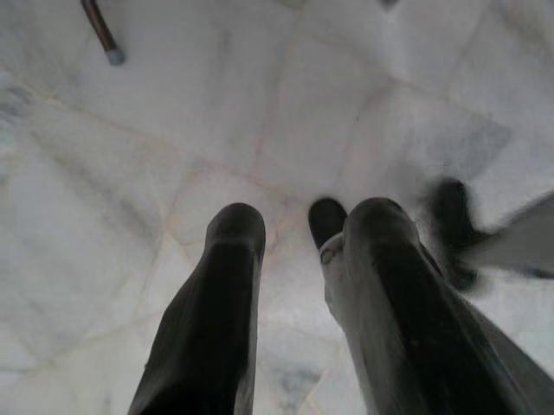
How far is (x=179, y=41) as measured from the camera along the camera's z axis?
580 millimetres

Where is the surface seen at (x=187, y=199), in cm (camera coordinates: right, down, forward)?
(-15.9, -1.6, 61.1)

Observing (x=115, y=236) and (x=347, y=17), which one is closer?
(x=347, y=17)

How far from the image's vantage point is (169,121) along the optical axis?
596mm

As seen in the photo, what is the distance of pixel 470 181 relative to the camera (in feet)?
1.96

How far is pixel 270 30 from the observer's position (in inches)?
22.60

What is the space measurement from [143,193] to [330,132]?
0.34m

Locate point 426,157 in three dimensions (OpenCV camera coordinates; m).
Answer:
(0.245, -0.086, 0.592)

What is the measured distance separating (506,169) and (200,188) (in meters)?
0.52

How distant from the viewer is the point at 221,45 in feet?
1.90

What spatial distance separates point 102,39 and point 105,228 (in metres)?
0.31

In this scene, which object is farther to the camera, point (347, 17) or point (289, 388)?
point (289, 388)

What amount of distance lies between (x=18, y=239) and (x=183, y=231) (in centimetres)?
30.1

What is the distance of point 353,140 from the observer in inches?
23.26

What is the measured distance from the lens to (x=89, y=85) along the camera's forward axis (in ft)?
1.95

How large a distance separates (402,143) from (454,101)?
10.8 centimetres

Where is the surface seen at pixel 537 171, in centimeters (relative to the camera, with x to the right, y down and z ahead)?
(43.3, -6.3, 59.1)

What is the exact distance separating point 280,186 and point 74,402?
22.30 inches

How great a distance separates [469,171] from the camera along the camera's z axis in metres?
0.59

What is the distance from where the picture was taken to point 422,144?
0.59 meters
